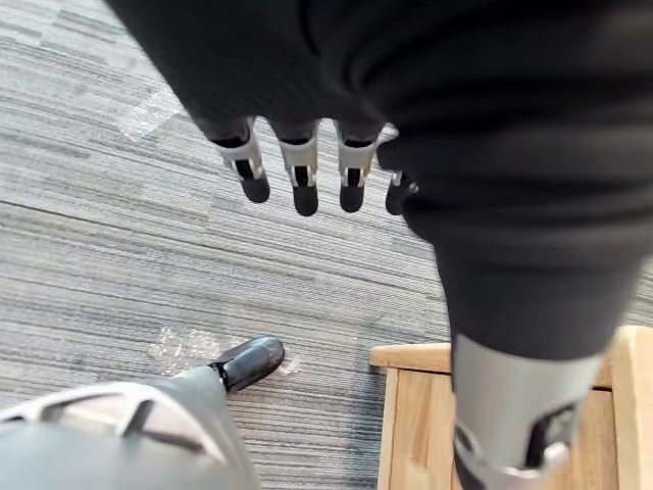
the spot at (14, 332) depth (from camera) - 19.2 in
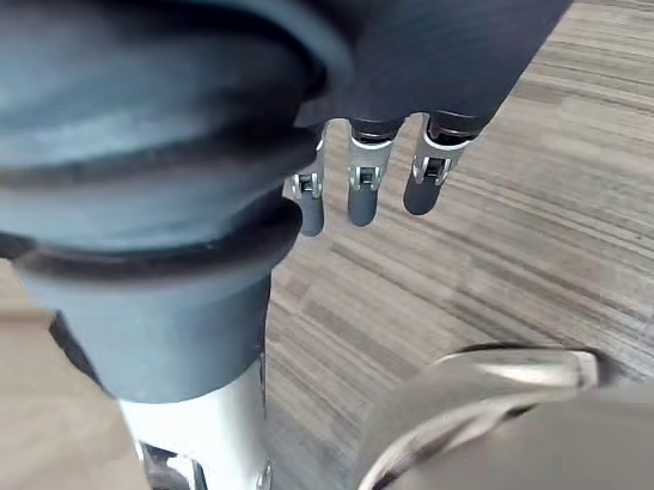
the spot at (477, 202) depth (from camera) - 22.1 in
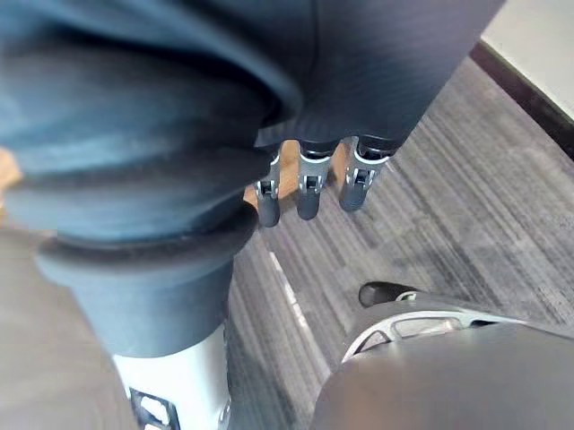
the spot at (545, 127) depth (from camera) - 18.2 in
